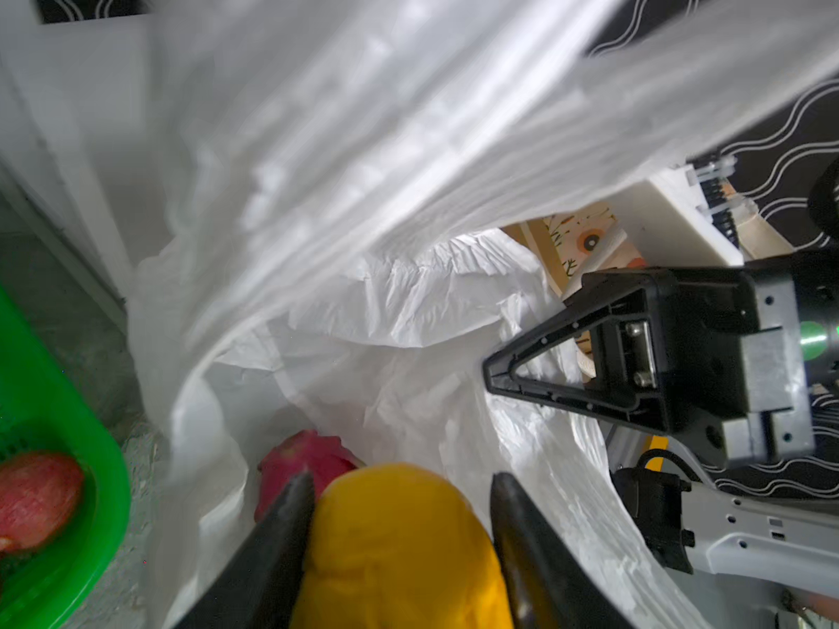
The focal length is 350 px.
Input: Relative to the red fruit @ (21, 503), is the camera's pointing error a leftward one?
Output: No.
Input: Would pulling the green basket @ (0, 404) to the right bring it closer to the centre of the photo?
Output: Yes.
